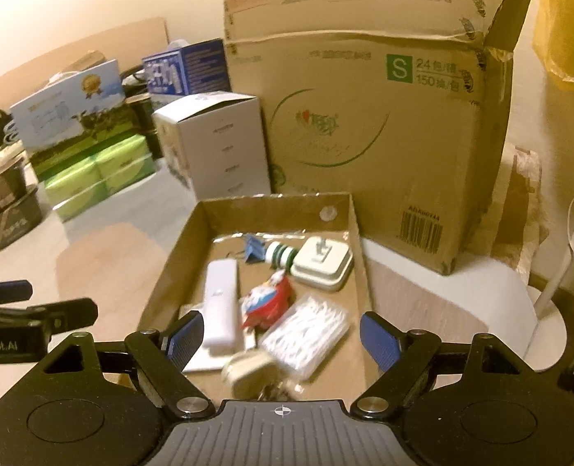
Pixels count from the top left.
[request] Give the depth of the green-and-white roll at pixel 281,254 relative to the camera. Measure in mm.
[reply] About 374 millimetres.
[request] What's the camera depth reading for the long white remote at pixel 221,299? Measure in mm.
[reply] Estimated at 326 millimetres.
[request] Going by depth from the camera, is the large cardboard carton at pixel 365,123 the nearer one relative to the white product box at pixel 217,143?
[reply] Yes.
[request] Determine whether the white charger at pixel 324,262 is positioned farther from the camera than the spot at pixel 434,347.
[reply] Yes.
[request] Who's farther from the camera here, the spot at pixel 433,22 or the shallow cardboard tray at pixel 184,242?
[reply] The shallow cardboard tray at pixel 184,242 is farther.
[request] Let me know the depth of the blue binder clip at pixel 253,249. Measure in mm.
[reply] It's 405 millimetres away.
